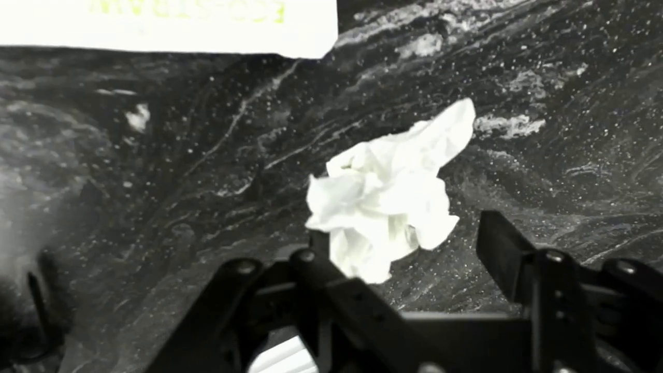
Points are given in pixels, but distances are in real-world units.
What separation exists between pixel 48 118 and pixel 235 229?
0.090m

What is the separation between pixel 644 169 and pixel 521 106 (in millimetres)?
117

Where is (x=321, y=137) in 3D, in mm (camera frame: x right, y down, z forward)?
(-5, -22, 167)

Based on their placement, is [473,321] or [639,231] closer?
[473,321]

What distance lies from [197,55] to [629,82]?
0.198 meters

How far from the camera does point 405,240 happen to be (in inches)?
6.57

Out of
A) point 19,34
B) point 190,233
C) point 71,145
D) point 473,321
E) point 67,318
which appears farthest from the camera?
point 67,318

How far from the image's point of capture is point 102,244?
0.591ft

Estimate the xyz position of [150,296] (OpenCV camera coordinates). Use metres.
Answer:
(-0.102, 0.060, 0.212)

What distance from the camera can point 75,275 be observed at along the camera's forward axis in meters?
0.190

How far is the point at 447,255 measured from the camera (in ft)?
0.816

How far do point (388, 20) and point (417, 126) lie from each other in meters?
0.049

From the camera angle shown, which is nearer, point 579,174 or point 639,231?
point 579,174

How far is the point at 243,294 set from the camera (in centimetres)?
10.2

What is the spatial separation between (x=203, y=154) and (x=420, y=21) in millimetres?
101

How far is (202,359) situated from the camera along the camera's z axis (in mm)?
80

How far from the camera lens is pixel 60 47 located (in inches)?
4.85

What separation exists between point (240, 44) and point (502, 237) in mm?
117

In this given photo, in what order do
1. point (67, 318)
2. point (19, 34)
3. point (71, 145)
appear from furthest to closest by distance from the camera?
point (67, 318) → point (71, 145) → point (19, 34)

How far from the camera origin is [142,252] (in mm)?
189

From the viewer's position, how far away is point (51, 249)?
0.175 m

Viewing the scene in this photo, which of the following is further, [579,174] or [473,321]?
[579,174]

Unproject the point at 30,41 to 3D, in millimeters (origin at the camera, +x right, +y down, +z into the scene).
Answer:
(-94, -45, 118)
